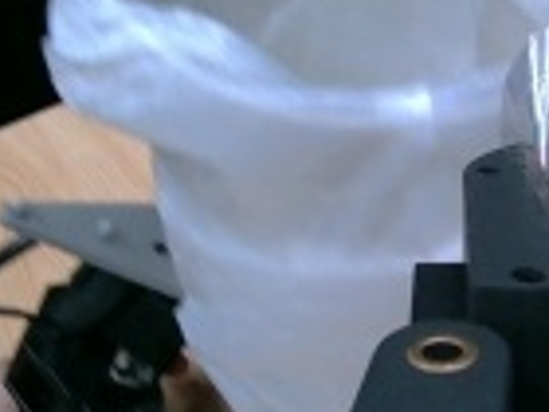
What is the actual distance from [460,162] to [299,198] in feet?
0.121

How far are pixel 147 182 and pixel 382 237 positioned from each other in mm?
417

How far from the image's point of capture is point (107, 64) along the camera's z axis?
20.2 centimetres

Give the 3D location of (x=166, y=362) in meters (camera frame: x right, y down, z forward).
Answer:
(-0.040, 0.062, 0.358)

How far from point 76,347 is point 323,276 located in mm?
170

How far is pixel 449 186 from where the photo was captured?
0.535 ft

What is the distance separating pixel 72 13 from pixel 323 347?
100mm

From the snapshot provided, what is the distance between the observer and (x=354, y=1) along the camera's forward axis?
322mm

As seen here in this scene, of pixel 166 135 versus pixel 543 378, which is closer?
pixel 543 378

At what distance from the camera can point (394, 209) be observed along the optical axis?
0.170 metres

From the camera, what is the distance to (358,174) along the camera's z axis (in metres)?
0.168

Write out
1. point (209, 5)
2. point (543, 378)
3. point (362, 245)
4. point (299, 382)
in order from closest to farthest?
point (543, 378) < point (362, 245) < point (299, 382) < point (209, 5)

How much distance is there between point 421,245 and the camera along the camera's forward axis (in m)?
0.174

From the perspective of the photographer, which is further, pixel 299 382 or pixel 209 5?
pixel 209 5

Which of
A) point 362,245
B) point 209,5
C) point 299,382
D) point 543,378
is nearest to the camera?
point 543,378

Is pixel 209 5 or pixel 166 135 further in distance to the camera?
pixel 209 5

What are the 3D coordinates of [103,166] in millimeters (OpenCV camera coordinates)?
(-109, -26, 608)

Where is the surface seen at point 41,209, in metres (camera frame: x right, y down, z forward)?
(-0.074, 0.001, 0.304)

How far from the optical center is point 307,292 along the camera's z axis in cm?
19.5

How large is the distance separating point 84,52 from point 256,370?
9.1 centimetres

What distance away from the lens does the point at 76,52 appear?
210mm

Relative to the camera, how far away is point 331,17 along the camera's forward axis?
324mm

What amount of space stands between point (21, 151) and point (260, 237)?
1.572ft
